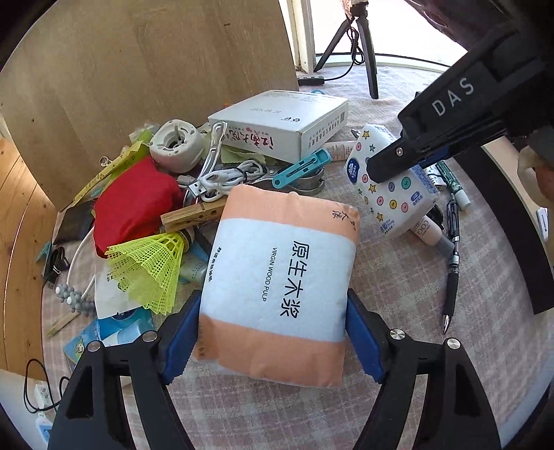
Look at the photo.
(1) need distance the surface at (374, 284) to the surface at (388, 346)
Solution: Approx. 9.4 centimetres.
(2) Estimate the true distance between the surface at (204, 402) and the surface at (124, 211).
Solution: Approx. 17.4 centimetres.
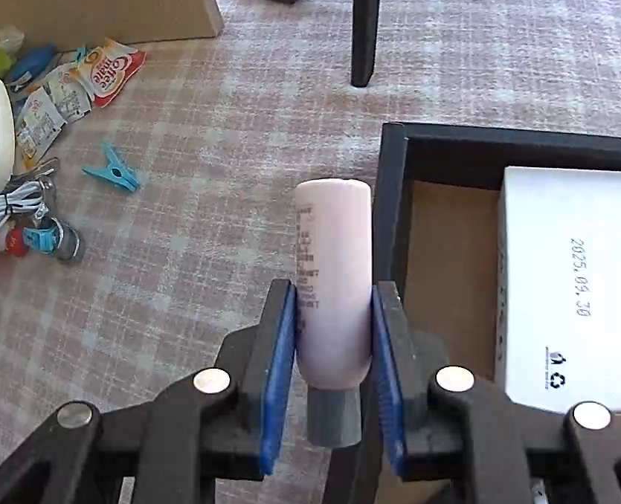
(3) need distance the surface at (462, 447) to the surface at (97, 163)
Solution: Approx. 33.1 centimetres.
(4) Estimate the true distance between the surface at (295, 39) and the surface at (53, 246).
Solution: Approx. 22.7 centimetres.
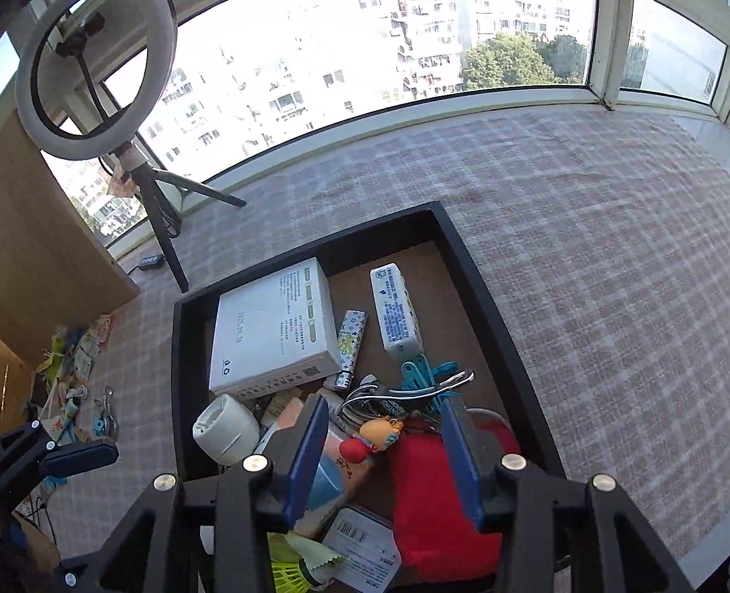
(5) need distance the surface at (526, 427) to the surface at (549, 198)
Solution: Approx. 28.8 centimetres.
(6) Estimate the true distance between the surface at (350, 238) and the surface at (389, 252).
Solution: Approx. 4.9 centimetres.
